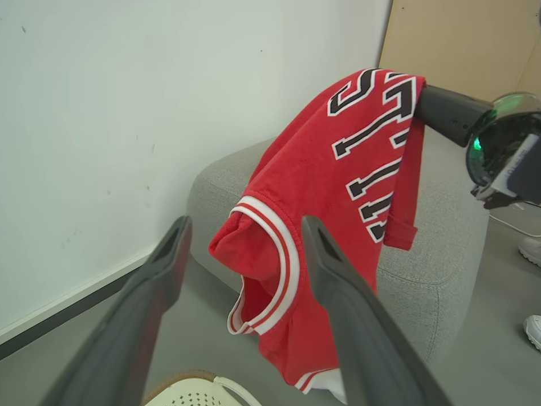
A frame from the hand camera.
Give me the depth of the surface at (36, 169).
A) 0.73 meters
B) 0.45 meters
B
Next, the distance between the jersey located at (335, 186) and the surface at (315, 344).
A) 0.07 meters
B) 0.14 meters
B
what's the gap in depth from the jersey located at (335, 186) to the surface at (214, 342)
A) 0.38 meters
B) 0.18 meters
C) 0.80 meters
A
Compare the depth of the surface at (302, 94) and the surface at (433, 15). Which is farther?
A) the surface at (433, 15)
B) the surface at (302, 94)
A
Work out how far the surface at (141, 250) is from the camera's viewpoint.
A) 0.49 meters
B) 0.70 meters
B
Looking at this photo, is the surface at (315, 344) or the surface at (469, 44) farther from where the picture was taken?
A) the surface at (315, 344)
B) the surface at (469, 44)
B
